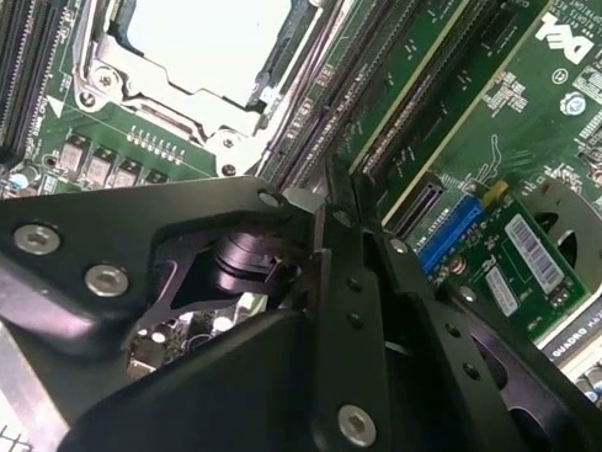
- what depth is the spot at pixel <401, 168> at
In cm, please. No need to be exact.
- approx. 17 centimetres
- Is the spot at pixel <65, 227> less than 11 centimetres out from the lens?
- yes
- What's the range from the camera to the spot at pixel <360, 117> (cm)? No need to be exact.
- approx. 17 centimetres
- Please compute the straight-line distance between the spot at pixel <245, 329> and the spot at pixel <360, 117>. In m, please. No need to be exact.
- approx. 0.11 metres
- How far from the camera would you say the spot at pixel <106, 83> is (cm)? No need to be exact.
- approx. 16 centimetres
